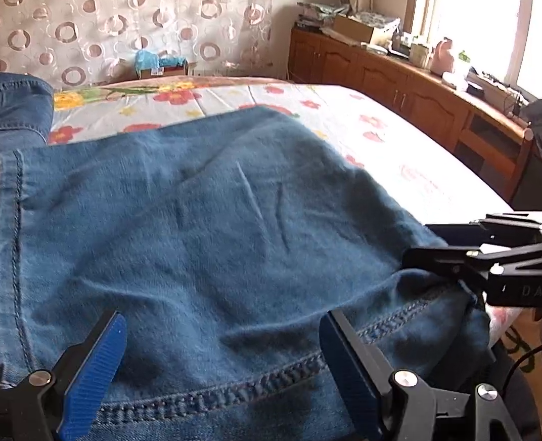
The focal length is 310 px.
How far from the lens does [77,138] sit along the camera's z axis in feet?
0.952

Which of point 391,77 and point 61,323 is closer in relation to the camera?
point 61,323

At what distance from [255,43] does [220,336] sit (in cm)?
217.6

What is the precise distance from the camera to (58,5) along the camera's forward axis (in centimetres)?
117.6

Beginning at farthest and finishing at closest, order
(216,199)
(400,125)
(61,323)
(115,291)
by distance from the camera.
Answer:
(400,125), (216,199), (115,291), (61,323)

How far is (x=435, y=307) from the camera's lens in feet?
0.490

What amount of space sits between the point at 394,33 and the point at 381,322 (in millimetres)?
2016

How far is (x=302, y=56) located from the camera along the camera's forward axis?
1960 mm

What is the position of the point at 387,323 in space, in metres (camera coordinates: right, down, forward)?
(0.057, 0.048, 0.138)

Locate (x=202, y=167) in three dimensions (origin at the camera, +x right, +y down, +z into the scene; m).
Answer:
(-0.048, -0.038, 0.217)

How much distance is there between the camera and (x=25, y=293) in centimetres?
11.2

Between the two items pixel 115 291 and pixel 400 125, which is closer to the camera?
pixel 115 291

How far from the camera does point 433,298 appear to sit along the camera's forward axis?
0.155 metres

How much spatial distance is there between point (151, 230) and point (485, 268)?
0.639 feet

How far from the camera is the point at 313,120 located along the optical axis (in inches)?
15.84

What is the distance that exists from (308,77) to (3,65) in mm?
1988

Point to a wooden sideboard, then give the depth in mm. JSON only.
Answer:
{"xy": [407, 99], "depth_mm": 1368}

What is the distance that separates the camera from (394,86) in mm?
1412
